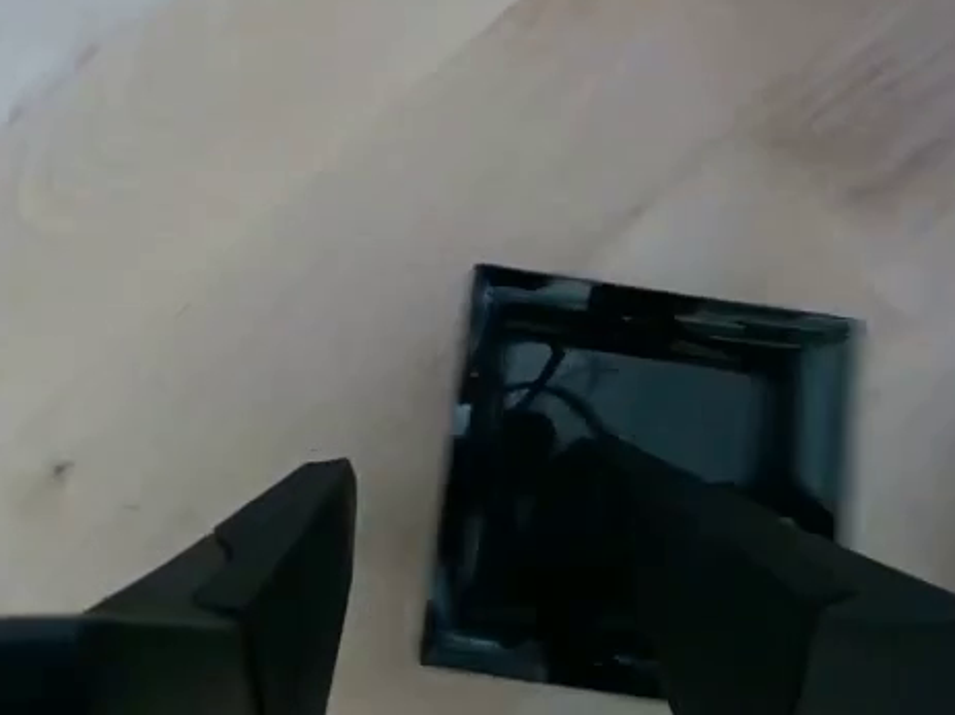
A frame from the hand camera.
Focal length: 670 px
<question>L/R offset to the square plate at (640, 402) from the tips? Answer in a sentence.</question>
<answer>Taken left-right from the claw, the square plate at (640, 402) is located 29 millimetres to the right.</answer>
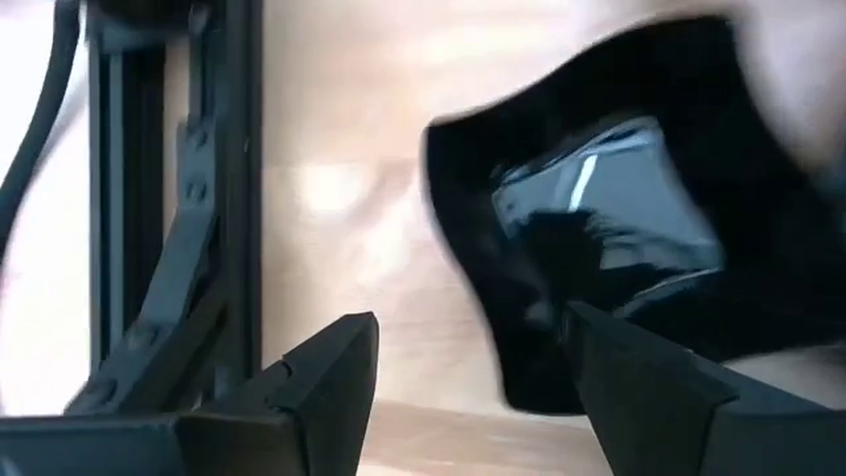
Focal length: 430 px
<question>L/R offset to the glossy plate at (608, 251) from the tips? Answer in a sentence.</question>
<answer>Taken left-right from the claw, the glossy plate at (608, 251) is located 49 millimetres to the right.</answer>
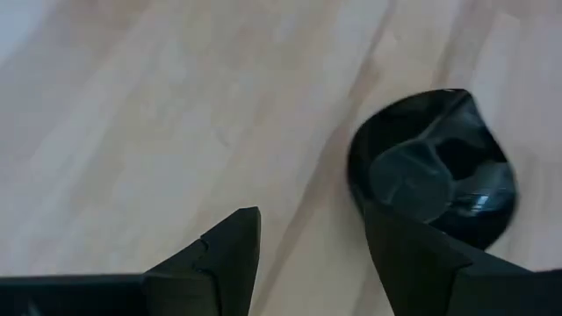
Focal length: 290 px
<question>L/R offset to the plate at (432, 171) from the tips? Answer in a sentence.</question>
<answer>Taken left-right from the claw, the plate at (432, 171) is located 66 millimetres to the right.</answer>
